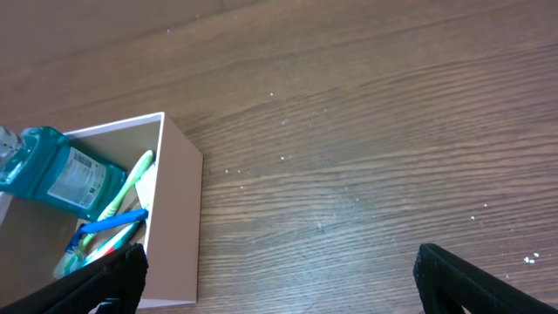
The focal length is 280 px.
the bottle left/right of gripper: Left
fingertip plane to the bottle: 19.6 cm
